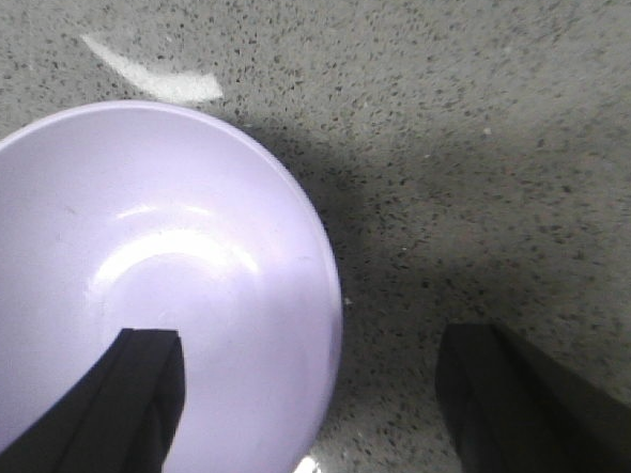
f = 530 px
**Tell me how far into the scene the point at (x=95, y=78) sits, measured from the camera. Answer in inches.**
Estimated at 9.1 in.

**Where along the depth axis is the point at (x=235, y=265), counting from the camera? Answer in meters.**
About 0.195 m from the camera.

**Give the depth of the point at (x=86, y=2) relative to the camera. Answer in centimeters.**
The depth is 23.9 cm.

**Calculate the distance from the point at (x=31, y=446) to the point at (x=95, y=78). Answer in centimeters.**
It comes to 19.4 cm.

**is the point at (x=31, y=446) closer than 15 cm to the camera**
Yep

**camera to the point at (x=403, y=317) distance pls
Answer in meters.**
Approximately 0.204 m.

